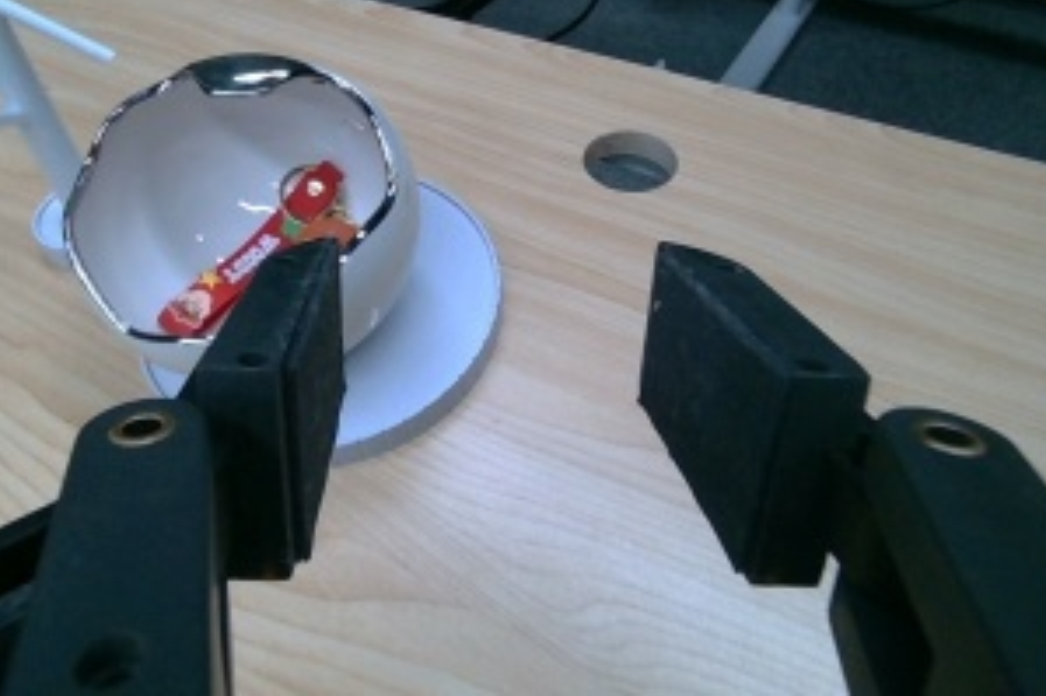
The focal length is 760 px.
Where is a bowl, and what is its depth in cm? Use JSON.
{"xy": [215, 145], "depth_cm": 34.7}
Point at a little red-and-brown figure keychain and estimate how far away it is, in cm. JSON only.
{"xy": [306, 218], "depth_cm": 35.2}
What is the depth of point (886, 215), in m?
0.369
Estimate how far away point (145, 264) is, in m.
0.329
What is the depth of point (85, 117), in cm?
48.1
